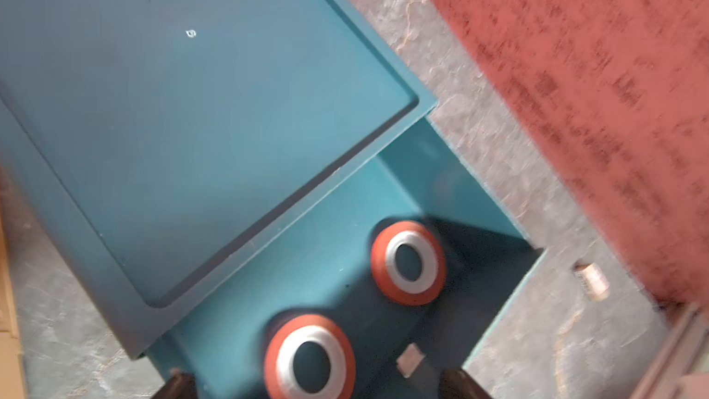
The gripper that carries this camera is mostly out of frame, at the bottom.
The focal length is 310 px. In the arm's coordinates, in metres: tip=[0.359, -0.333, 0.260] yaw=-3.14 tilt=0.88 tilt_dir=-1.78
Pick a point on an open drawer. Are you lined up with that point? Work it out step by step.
Open drawer: pixel (478, 202)
Spot straight below the gripper: (278, 365)
Offset right in the image: about 0.113 m
Offset up in the image: about 0.087 m
Image right, in the arm's axes = (cos(yaw), sin(yaw)) = (cos(-3.14), sin(-3.14)) = (-1.000, -0.002)
Image up, in the arm's axes = (-sin(yaw), cos(yaw)) = (0.002, -1.000)
Move = offset right * image right + offset up * image up = 0.113 * (-1.000, -0.002) + 0.087 * (0.002, -1.000) = (-0.113, -0.087) m
Goal = tip + move = (0.359, -0.333) + (-0.113, -0.087) = (0.246, -0.420) m
Distance to move = sqrt((-0.113)^2 + (-0.087)^2) = 0.143 m
Lined up (within 0.02 m)? 0.143 >= 0.02, so no
